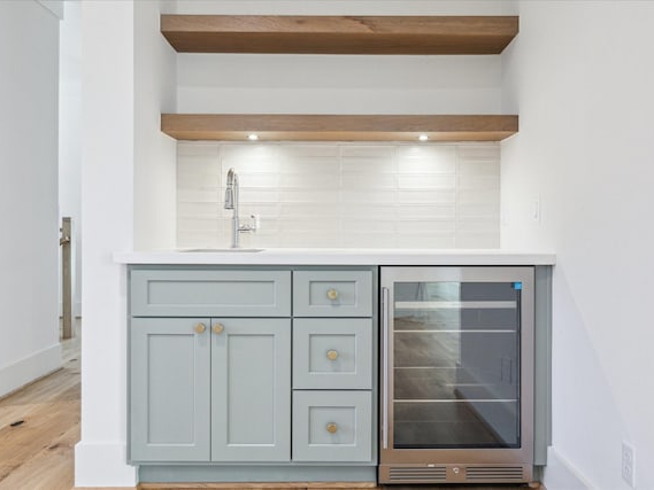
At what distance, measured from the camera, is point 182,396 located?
81.8 inches

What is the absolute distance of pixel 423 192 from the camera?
2.75 metres

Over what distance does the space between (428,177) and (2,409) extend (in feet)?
8.42

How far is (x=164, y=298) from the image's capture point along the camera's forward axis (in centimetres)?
207

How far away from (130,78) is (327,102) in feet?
3.11

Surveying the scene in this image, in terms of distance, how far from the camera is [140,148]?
2.22m

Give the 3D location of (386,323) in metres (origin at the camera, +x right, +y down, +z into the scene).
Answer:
(0.22, 0.28, 2.07)

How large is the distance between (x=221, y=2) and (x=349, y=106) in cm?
76

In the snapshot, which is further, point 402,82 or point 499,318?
point 402,82

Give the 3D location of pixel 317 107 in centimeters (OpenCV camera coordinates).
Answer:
(-4, -67, 274)

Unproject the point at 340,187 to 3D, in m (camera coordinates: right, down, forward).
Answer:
(0.07, -0.28, 2.75)

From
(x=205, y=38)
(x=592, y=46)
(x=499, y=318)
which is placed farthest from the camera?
(x=205, y=38)

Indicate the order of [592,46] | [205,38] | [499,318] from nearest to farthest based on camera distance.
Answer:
[592,46], [499,318], [205,38]

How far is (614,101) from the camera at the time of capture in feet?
5.38

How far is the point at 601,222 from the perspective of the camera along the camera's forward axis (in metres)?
1.71

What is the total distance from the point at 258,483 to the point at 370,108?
1741mm

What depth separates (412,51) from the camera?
266 cm

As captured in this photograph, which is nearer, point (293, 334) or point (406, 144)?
point (293, 334)

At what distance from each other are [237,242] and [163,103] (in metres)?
0.70

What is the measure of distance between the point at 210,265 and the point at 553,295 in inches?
49.8

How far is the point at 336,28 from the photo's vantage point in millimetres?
2416

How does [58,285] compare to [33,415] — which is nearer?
[33,415]

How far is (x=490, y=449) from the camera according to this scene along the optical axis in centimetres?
210
